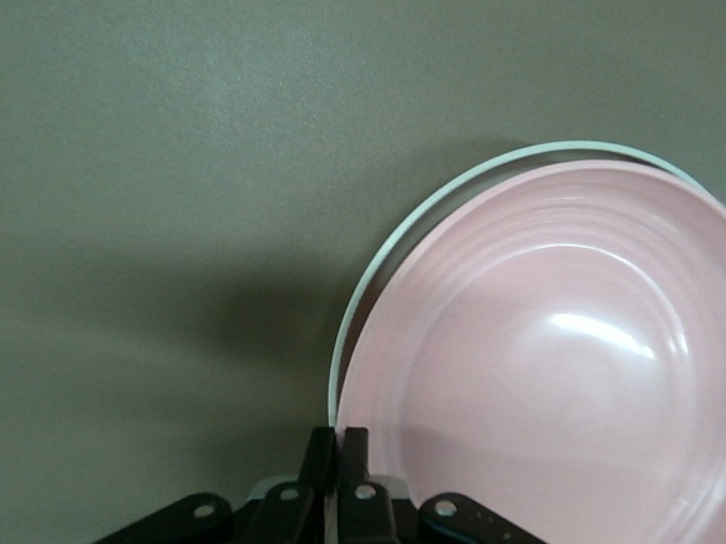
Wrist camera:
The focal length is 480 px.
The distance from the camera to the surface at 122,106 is 17cm.
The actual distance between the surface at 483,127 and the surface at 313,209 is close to 8cm.
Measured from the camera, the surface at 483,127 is 19cm away.
